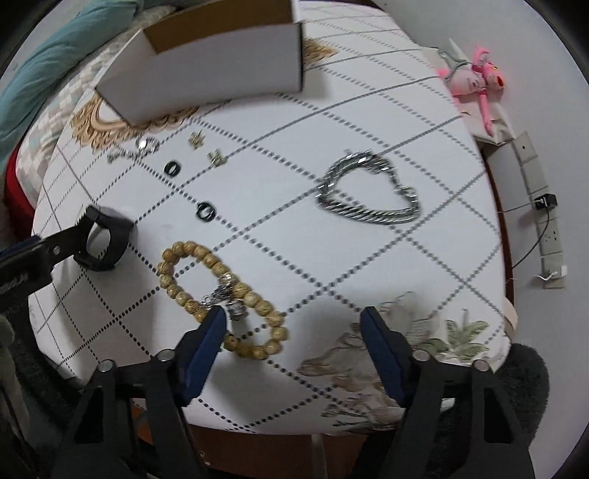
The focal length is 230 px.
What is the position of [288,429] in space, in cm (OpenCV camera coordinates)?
(-0.3, 12.0, 11.9)

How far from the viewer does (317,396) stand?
12.2cm

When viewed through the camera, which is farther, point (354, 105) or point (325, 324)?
point (354, 105)

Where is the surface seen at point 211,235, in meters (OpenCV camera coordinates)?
(-0.053, -0.009, 0.142)

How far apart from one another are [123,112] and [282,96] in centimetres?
15.5

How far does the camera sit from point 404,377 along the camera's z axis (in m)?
0.064

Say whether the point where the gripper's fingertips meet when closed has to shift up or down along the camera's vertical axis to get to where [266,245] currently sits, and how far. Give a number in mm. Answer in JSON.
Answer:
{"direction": "up", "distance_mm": 40}

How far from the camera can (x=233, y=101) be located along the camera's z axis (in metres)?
0.161

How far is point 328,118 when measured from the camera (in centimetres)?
15.4

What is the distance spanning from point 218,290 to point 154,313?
5.5cm

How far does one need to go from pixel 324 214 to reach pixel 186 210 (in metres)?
0.095

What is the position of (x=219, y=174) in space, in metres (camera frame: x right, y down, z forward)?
(-0.052, -0.054, 0.149)

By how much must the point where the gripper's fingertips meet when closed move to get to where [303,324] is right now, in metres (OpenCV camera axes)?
(0.005, 0.008, 0.002)

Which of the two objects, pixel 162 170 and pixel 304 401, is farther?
pixel 162 170

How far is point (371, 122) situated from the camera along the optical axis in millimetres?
153

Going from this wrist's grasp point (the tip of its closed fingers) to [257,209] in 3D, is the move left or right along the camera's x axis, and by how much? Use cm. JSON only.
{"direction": "left", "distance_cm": 2.4}

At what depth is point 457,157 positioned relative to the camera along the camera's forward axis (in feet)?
0.477

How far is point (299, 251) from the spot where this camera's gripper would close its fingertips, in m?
0.037

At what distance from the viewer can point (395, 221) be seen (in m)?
0.138

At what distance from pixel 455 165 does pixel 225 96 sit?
0.675ft

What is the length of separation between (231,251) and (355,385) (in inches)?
4.62

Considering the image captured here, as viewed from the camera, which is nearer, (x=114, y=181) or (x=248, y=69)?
(x=248, y=69)

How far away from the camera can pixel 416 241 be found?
0.136 m

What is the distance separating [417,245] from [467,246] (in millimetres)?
47

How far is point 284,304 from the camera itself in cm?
13.4
